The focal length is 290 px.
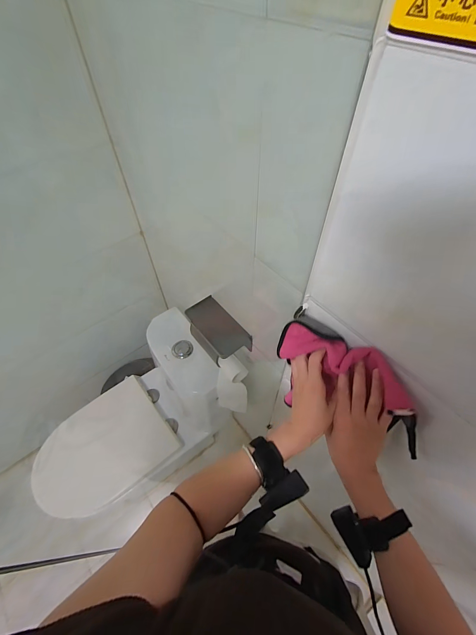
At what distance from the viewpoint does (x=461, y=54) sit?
190mm

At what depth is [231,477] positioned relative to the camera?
1.347 ft

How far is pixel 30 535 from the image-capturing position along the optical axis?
4.067 feet

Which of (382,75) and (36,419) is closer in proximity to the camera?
(382,75)

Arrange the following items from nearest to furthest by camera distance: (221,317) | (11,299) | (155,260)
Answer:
(221,317) < (11,299) < (155,260)

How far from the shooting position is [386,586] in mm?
365

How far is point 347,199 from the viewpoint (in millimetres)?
313

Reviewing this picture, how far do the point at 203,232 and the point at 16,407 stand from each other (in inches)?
44.09

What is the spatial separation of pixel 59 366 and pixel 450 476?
4.352 ft

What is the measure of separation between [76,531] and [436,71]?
182.8 centimetres

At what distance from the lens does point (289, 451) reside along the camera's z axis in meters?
0.436

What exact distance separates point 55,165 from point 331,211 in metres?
0.811

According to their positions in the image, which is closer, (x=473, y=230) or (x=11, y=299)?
(x=473, y=230)

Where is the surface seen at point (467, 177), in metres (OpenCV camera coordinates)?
(0.184, -0.112, 0.231)

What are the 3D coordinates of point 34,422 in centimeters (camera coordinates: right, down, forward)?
(-89.2, 46.1, 126.7)

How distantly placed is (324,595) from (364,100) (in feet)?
1.862

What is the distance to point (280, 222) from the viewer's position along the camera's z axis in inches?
16.42

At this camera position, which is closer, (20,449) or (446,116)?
(446,116)

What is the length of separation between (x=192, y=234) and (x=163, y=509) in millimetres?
561

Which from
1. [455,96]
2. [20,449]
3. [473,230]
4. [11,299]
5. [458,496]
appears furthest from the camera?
[20,449]

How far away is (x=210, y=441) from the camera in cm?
145.1

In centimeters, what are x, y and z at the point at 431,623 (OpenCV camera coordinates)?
(22.2, 35.1, 33.2)

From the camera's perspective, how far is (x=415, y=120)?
237mm
